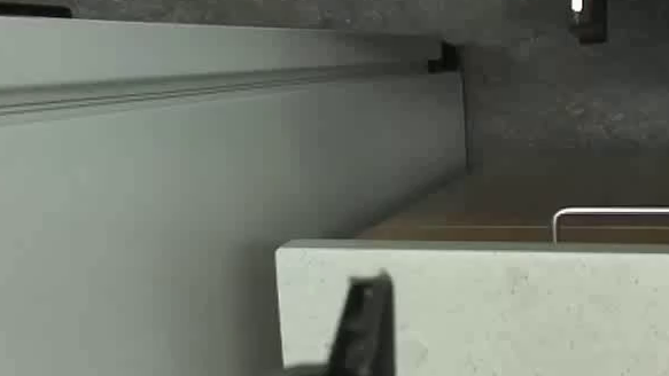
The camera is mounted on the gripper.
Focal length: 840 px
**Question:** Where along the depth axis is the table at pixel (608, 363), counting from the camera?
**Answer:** 507 mm

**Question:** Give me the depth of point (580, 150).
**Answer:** 1270 mm

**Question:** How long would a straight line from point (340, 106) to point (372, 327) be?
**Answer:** 735 mm

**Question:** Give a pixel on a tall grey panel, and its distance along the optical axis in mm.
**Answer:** (56, 284), 490 mm

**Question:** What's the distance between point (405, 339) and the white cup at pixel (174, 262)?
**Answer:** white cup not found

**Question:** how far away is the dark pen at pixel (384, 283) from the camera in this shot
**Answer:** no dark pen visible

